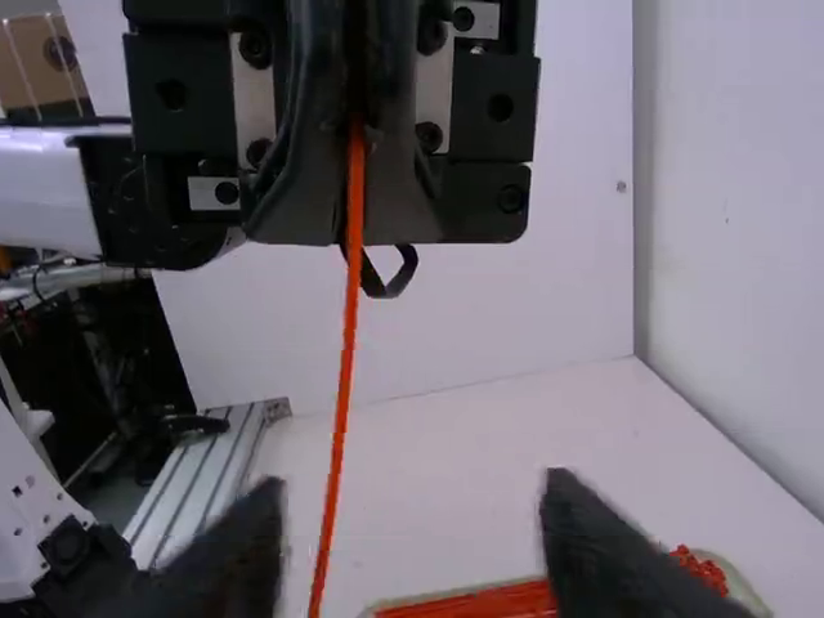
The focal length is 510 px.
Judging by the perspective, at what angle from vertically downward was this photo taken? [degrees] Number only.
69
